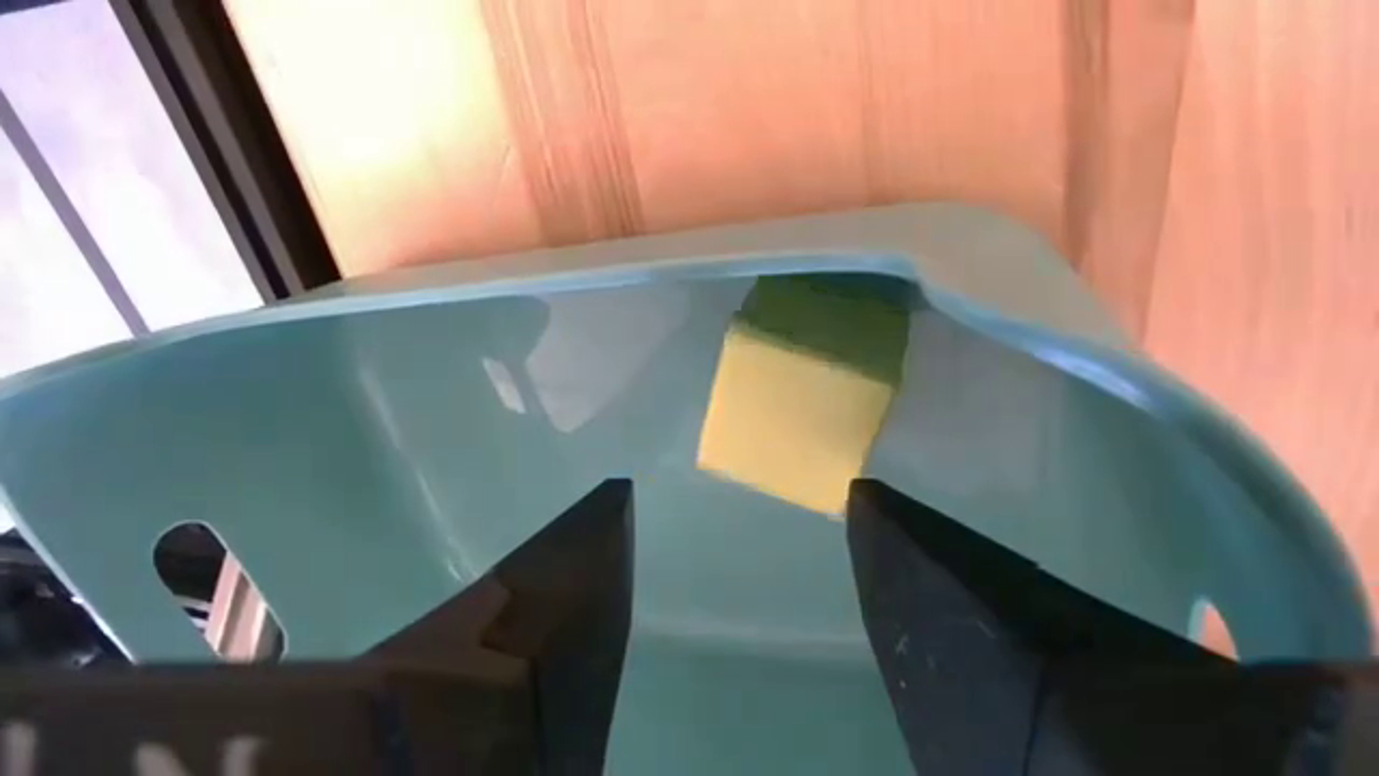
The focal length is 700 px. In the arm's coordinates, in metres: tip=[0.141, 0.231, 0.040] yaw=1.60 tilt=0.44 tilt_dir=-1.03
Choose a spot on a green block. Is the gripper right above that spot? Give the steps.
Green block: pixel (798, 421)
Going straight down, the gripper lands at: (783, 449)
Gap right in the image ≈ 0.002 m
Gap up in the image ≈ 0.006 m
Image right, in the arm's axes = (cos(yaw), sin(yaw)) = (cos(1.60), sin(1.60)) = (-0.029, 1.000)
Image up, in the arm's axes = (-sin(yaw), cos(yaw)) = (-1.000, -0.029)
Move = gap right × image right + gap up × image up = 0.002 × (-0.029, 1.000) + 0.006 × (-1.000, -0.029) = (-0.006, 0.002) m
Goal = tip + move = (0.141, 0.231) + (-0.006, 0.002) = (0.135, 0.233) m
Distance to move = √((-0.006)² + 0.002²) = 0.006 m
Lined up (within 0.02 m)? 0.006 < 0.02, so yes
